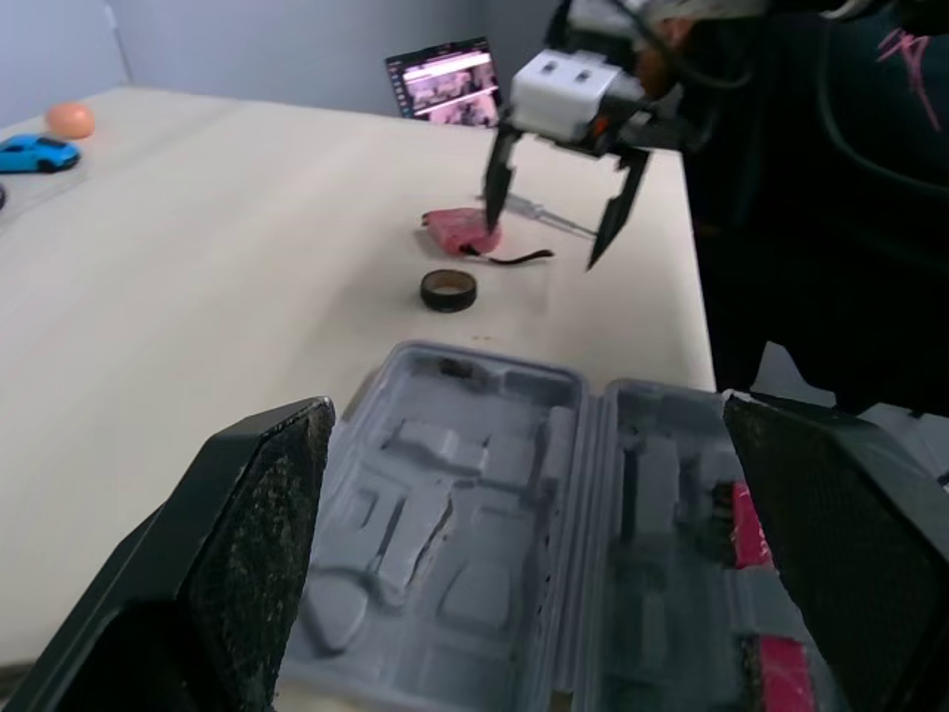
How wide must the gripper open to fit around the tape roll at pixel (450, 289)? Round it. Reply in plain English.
About 0.04 meters, judging by the image.
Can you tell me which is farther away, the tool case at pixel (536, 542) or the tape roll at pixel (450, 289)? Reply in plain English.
The tape roll is further.
